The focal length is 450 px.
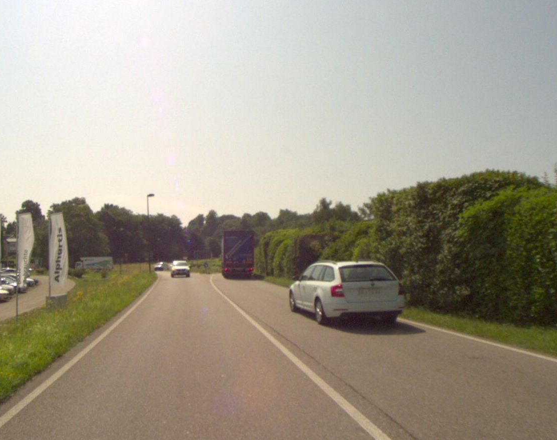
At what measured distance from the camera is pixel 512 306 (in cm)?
1009

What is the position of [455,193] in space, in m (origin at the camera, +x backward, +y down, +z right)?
(-12.04, -0.58, 4.05)

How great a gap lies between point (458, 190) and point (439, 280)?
2208mm

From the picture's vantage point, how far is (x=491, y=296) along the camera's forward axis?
34.6 ft

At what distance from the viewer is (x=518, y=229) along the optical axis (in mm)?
10061

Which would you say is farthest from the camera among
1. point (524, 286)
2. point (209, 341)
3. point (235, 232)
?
point (235, 232)

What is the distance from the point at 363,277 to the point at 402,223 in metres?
4.38

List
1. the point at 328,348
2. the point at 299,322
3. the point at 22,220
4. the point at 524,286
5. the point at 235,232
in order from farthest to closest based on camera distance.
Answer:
the point at 235,232, the point at 22,220, the point at 299,322, the point at 524,286, the point at 328,348

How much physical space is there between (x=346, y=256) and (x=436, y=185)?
8396mm

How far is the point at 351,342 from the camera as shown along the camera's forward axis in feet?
29.7

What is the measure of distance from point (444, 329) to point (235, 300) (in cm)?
926

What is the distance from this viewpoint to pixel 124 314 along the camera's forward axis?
1375 centimetres

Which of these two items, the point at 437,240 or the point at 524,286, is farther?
the point at 437,240

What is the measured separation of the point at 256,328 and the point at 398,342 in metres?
3.30

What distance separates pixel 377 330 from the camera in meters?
10.5

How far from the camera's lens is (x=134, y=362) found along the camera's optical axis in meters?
7.15

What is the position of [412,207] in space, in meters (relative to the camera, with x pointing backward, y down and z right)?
(-13.13, -0.29, 3.39)

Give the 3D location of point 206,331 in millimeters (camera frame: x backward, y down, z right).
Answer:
(-10499, 2643, -1782)

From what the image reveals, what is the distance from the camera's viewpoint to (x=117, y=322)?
11824mm

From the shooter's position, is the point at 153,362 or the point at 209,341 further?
the point at 209,341

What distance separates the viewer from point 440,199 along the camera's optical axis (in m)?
12.3

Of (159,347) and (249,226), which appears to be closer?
(159,347)

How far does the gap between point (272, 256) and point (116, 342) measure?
29086 millimetres
